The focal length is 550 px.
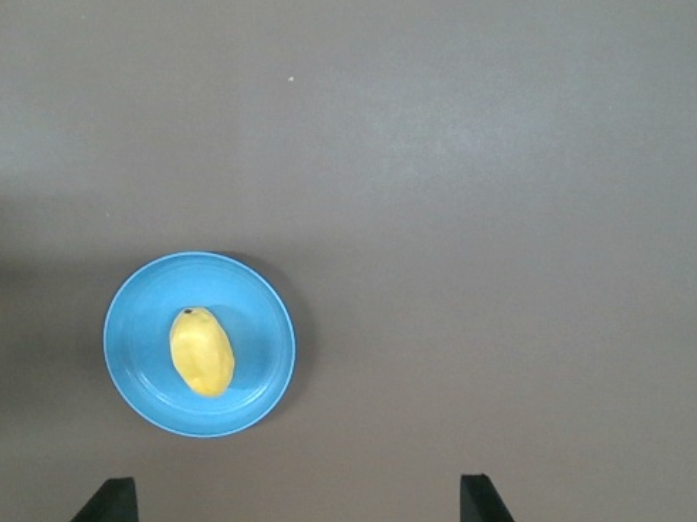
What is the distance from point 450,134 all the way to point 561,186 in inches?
4.81

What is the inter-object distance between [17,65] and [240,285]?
30.7 cm

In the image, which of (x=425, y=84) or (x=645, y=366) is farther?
(x=645, y=366)

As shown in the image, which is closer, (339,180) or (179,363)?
(179,363)

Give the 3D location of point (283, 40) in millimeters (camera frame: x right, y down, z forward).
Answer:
(-63, -212, 534)

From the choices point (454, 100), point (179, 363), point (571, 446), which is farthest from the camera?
point (571, 446)

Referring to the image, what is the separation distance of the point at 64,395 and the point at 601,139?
61.6cm

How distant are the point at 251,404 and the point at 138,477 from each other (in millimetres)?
162

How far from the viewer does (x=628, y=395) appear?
0.580 m

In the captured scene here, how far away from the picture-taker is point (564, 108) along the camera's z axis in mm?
542

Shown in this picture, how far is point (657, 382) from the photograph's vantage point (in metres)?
0.578

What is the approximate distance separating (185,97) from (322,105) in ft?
0.444

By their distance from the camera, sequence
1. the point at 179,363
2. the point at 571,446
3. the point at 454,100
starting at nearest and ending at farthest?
the point at 179,363 < the point at 454,100 < the point at 571,446

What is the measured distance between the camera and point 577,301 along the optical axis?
567 mm

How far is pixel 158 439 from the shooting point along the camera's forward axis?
23.09 inches

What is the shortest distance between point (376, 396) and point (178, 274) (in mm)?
243

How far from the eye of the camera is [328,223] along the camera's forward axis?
1.826 ft

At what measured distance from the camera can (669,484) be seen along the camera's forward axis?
0.593 m

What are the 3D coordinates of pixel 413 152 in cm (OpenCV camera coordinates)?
(6.4, -10.6, 54.7)

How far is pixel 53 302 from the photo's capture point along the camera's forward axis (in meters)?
0.568

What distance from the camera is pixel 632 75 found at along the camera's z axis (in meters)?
0.538

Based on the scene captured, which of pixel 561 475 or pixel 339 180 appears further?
pixel 561 475

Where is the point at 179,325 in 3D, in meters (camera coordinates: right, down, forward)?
(-0.159, 0.061, 0.510)
